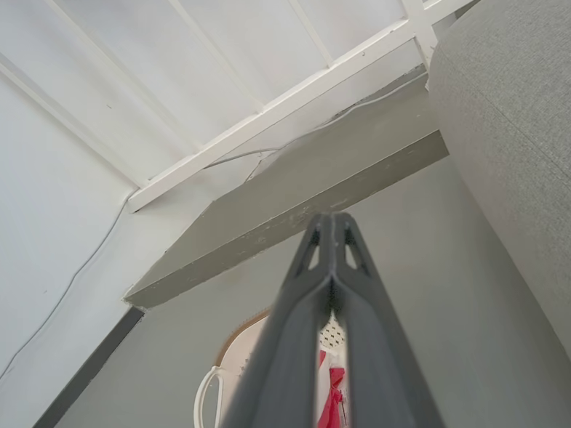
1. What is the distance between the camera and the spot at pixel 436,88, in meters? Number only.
0.433
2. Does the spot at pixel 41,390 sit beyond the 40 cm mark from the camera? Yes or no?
yes
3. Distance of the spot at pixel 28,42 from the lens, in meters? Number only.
0.819
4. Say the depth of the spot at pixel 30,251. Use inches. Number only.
35.7
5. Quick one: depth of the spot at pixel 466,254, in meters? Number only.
0.564
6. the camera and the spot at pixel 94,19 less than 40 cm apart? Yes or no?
no
